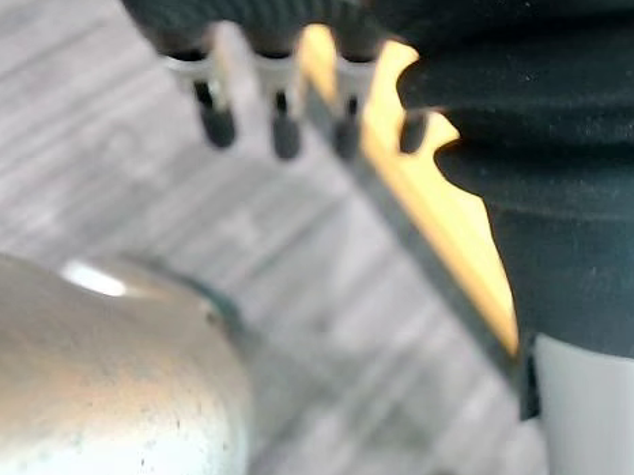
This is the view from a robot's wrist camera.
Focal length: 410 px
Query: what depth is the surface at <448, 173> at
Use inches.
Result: 3.2in
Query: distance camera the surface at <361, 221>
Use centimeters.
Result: 59.7cm
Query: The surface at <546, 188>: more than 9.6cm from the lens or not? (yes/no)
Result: no
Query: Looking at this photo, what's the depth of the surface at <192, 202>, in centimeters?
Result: 51.5cm
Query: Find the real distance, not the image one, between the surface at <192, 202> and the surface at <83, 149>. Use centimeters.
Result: 13.9cm
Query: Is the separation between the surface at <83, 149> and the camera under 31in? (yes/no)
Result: yes
